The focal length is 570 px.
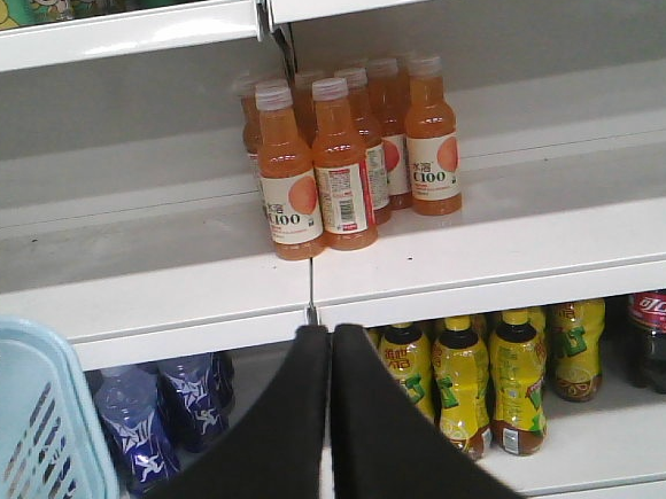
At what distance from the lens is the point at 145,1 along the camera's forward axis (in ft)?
2.38

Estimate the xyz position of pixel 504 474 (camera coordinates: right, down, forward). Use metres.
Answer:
(0.212, 0.279, 0.723)

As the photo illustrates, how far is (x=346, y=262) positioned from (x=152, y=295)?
0.730ft

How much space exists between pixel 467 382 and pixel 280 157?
1.151 ft

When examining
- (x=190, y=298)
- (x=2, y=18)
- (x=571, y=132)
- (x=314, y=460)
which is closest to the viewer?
(x=314, y=460)

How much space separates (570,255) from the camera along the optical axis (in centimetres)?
59.4

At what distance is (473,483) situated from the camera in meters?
0.07

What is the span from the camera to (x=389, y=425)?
3.15 inches

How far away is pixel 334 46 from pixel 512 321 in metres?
0.45

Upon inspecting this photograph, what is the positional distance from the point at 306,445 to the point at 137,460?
0.74m

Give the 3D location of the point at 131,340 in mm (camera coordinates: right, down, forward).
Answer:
(-202, 91, 577)

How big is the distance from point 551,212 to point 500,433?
0.29 m

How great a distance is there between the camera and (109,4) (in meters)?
0.67

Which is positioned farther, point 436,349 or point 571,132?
point 571,132

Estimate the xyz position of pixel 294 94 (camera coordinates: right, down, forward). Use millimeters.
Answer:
(-46, -184, 667)

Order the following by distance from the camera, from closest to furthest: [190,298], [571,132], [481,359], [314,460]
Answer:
[314,460] → [190,298] → [481,359] → [571,132]

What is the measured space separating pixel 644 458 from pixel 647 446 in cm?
1.9

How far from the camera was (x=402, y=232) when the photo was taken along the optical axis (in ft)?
2.31

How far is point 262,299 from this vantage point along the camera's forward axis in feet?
1.97

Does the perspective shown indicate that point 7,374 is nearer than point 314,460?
No

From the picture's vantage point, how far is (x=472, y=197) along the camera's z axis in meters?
0.77

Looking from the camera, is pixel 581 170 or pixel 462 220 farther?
pixel 581 170

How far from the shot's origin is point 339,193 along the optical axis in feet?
2.12
